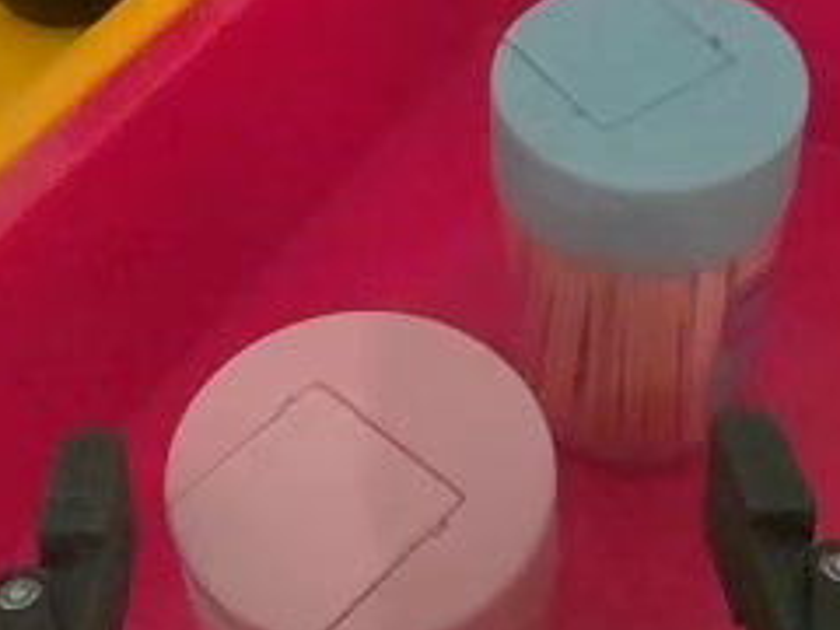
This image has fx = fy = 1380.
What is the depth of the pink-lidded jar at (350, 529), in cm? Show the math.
Actual span ≈ 4.6 cm
Edge pixels: (174, 542), (558, 515)
Span in the image = sqrt((558 - 174)^2 + (542 - 515)^2) = 385 px
Distance from the camera = focal length * actual span / span in the image = 1380 * 4.6 / 385 = 16.5 cm
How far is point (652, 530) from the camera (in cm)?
24.8
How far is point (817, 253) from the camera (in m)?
0.284
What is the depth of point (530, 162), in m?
0.207
